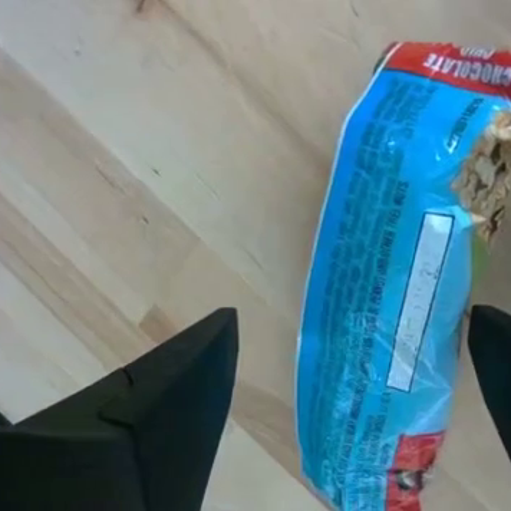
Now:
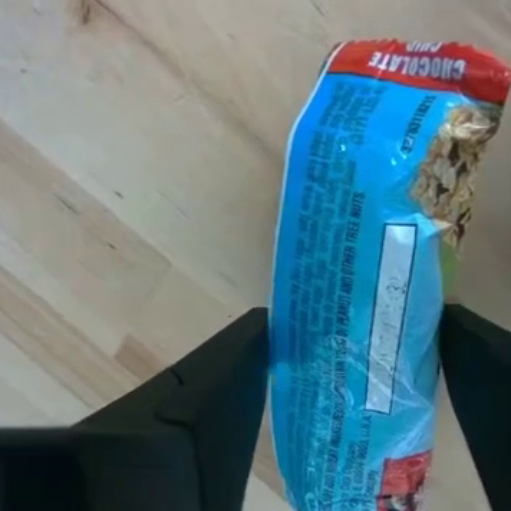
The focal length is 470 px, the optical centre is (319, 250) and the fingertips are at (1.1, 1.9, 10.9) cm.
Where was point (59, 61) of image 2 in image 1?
[111, 45]
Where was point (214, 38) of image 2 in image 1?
[257, 32]
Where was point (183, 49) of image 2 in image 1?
[227, 42]
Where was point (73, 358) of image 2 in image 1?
[99, 323]
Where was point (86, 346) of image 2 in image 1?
[113, 313]
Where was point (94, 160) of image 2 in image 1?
[135, 137]
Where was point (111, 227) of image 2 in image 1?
[146, 202]
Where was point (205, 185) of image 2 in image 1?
[238, 168]
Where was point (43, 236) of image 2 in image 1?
[82, 207]
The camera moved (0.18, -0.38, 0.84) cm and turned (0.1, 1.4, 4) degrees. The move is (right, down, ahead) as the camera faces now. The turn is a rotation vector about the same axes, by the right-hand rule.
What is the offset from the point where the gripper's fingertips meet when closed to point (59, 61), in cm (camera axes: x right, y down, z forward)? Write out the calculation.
Same point in image 1: (111, 45)
Lens distortion: small
Without the rotation = (111, 45) rotated by (-0.1, -1.4, -4) degrees = (83, 59)
Shift in x = 83 - 59 = 24 px
Pixels from centre = 83 - 319 = -236 px
Depth = (focal length * move right - pixels from centre * move ahead) / shift = (470 * 0.18 - (-236) * 0.84) / 24 = (84.6 - (-198.24)) / 24 = 282.84 / 24 = 11.8 cm
Right of the camera = (x - centre x) * depth / focal length = (59 - 319) * 11.8 / 470 = -6.5 cm
Down from the camera = (y - centre y) * depth / focal length = (61 - 250) * 11.8 / 470 = -4.7 cm
Offset = (right, down, depth) - fingertips = (-6.5, -4.7, 11.8) - (1.1, 1.9, 10.9) = (-7.6, -6.6, 0.9) cm
Would closing now pinch that exact spot? no
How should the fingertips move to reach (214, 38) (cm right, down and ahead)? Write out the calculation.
Same point in image 1: (257, 32)
Lens distortion: small
Without the rotation = (257, 32) rotated by (-0.1, -1.4, -4) degrees = (230, 37)
Shift in x = 230 - 214 = 16 px
Pixels from centre = 230 - 319 = -89 px
Depth = (focal length * move right - pixels from centre * move ahead) / shift = (470 * 0.18 - (-89) * 0.84) / 16 = (84.6 - (-74.76)) / 16 = 159.36 / 16 = 10.0 cm
Right of the camera = (x - centre x) * depth / focal length = (214 - 319) * 10.0 / 470 = -2.2 cm
Down from the camera = (y - centre y) * depth / focal length = (38 - 250) * 10.0 / 470 = -4.5 cm
Offset = (right, down, depth) - fingertips = (-2.2, -4.5, 10.0) - (1.1, 1.9, 10.9) = (-3.3, -6.4, -0.9) cm
Would closing now pinch that exact spot? no
